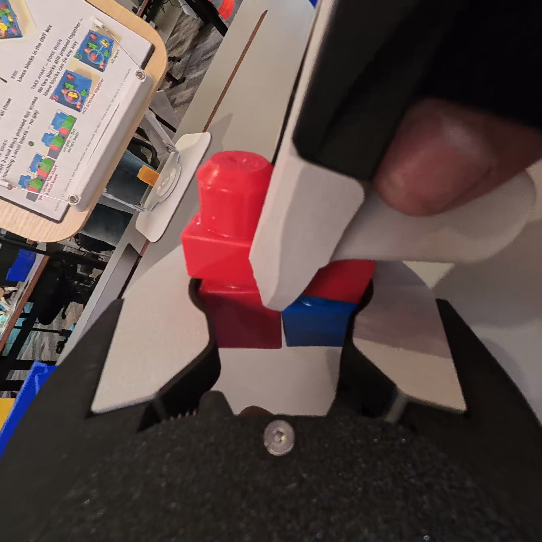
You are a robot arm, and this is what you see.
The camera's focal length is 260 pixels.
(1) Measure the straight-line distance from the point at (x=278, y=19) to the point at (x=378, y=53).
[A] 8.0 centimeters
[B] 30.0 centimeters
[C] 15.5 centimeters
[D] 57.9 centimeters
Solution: D
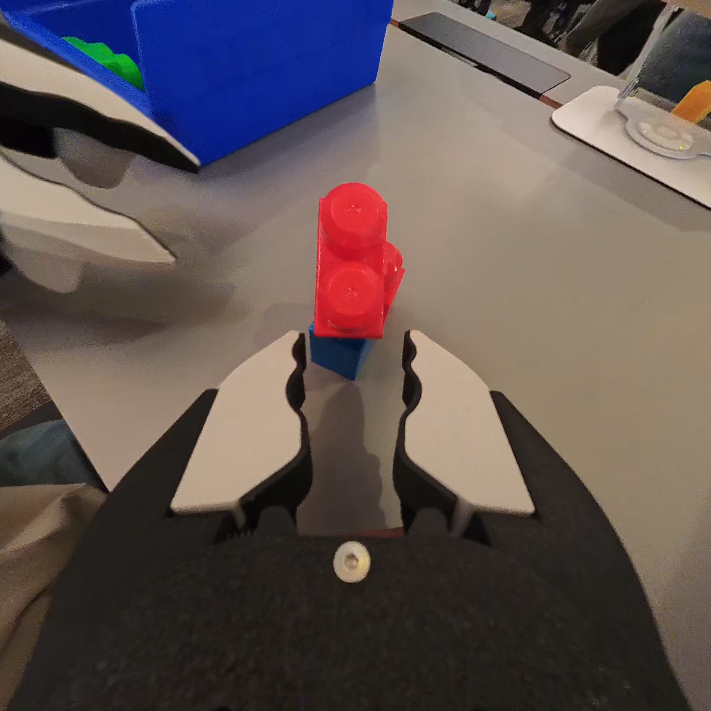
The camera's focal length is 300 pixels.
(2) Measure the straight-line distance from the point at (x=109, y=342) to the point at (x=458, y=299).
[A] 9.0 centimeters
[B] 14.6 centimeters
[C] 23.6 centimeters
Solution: C
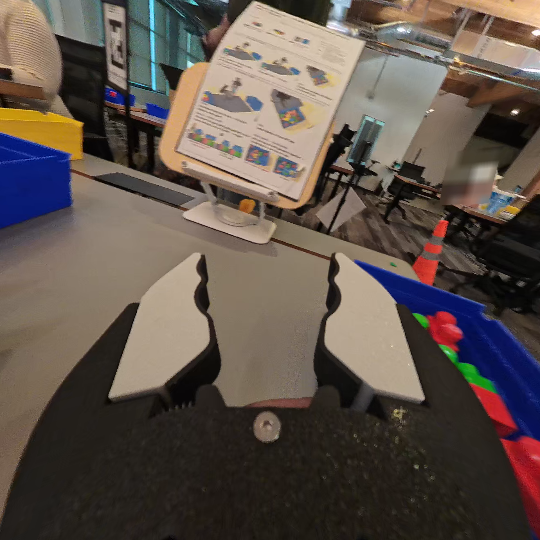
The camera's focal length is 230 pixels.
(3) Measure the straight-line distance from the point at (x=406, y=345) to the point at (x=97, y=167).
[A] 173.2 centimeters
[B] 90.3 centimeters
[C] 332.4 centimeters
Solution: B
